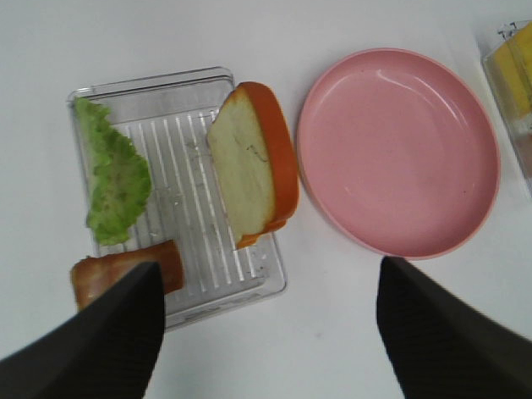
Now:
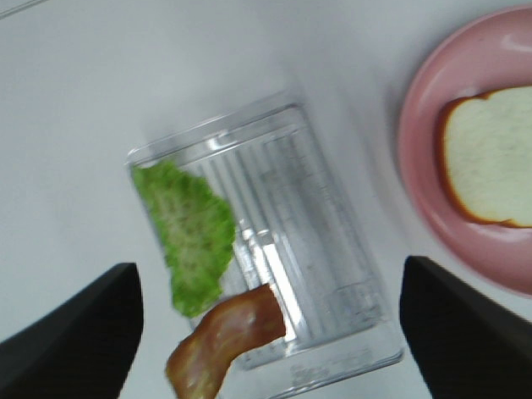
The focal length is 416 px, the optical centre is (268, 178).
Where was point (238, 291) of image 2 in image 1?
[143, 244]
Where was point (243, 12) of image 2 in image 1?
[186, 14]
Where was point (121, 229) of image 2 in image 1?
[35, 172]
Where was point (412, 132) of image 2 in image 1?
[309, 128]
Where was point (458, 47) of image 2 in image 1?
[346, 74]
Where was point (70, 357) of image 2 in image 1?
on the gripper
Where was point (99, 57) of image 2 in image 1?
[49, 19]
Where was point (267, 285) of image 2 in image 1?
[172, 241]
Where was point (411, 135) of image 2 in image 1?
[308, 130]
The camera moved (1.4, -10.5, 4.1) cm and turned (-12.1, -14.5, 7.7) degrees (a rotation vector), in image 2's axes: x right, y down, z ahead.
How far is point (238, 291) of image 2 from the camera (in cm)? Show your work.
Match in image 1: (143, 244)
Lens distortion: small
Without the rotation = (143, 244) rotated by (12.1, 14.5, -7.7) degrees = (256, 163)
Parallax in y = 163 - 291 = -128 px
Pixels from centre = 163 - 178 = -15 px
Depth = (focal length · move down - pixels from centre · move ahead) / parallax = (416 · (-10.5) - (-15) · 4.1) / (-128) = (-4368 - (-61.5)) / (-128) = -4306.5 / (-128) = 33.6 cm
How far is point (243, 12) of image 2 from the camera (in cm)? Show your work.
Match in image 1: (186, 14)
Lens distortion: small
Without the rotation = (186, 14) rotated by (12.1, 14.5, -7.7) degrees = (260, -86)
Parallax in y = -86 - 12 = -98 px
Pixels from centre = -86 - 178 = -264 px
Depth = (focal length · move down - pixels from centre · move ahead) / parallax = (416 · (-10.5) - (-264) · 4.1) / (-98) = (-4368 - (-1082.4)) / (-98) = -3285.6 / (-98) = 33.5 cm
